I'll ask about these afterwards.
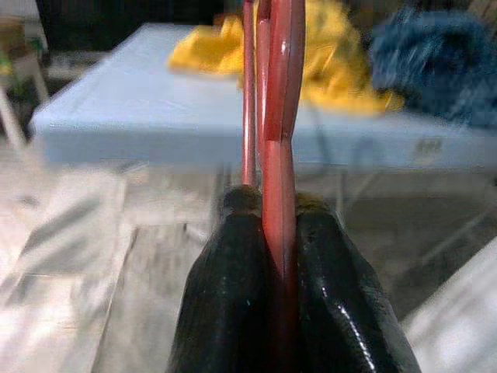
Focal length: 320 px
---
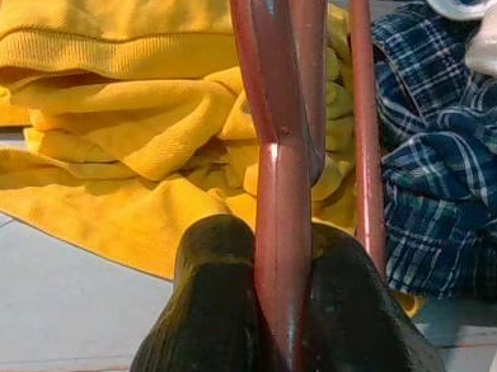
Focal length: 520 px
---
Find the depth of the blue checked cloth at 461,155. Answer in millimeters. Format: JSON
{"answer_mm": 168}
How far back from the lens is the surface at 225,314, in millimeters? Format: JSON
{"answer_mm": 63}
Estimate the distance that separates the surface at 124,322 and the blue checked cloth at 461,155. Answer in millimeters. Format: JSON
{"answer_mm": 124}
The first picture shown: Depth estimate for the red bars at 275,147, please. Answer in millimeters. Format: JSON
{"answer_mm": 77}
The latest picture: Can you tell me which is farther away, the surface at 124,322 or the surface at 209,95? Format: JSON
{"answer": "surface at 209,95"}
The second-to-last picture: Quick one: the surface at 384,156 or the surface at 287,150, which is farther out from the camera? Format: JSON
{"answer": "surface at 384,156"}
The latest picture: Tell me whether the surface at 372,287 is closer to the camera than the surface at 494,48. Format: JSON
{"answer": true}
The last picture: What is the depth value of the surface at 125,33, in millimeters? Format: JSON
{"answer_mm": 231}
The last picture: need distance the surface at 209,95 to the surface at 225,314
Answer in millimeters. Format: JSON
{"answer_mm": 172}
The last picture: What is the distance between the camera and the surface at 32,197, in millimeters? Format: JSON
{"answer_mm": 216}
